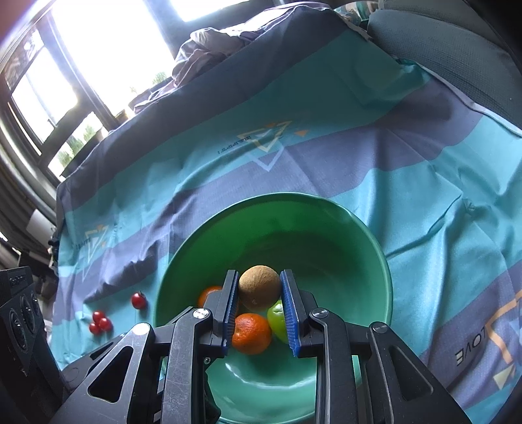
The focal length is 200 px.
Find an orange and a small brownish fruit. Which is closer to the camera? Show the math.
Orange: at (253, 333), depth ≈ 16.0 cm
Small brownish fruit: at (260, 283), depth ≈ 10.4 cm
Depths: 10.4 < 16.0
Closer: small brownish fruit
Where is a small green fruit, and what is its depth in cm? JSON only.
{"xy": [274, 315], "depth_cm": 16.7}
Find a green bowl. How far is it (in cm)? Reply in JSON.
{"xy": [307, 234], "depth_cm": 21.4}
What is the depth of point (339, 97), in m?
0.388
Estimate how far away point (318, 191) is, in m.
0.284
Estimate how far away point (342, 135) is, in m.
0.358
